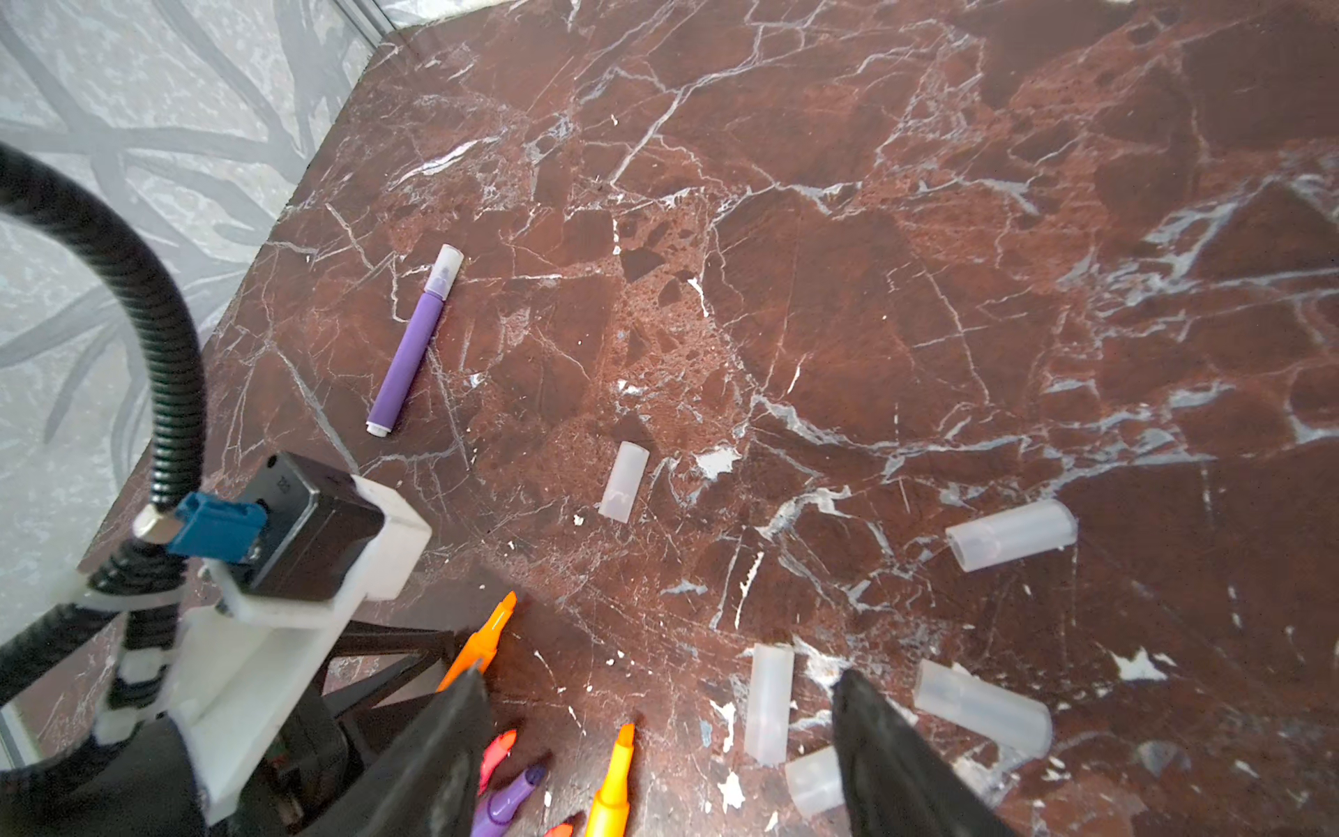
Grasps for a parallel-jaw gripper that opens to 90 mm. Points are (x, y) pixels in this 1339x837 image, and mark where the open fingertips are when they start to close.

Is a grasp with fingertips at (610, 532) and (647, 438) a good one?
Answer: Yes

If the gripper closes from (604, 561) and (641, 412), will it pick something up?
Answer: Yes

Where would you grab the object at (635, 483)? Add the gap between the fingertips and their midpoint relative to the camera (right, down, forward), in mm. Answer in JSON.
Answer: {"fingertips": [[603, 561], [650, 412]], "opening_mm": 74, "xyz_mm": [-14, 29, 238]}

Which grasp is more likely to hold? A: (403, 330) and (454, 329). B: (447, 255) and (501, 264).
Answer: A

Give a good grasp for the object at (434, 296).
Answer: [[416, 294], [469, 303]]

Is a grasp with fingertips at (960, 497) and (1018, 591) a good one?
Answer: Yes

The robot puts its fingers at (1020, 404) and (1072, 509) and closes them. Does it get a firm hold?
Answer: No

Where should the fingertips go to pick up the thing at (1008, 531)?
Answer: [[979, 486], [1034, 592]]

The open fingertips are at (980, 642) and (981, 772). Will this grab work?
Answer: Yes

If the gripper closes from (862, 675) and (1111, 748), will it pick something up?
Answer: Yes

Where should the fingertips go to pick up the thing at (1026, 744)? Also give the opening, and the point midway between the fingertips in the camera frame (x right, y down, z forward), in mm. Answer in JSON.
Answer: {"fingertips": [[965, 767], [985, 644]], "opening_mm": 38, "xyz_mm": [110, 90, 161]}

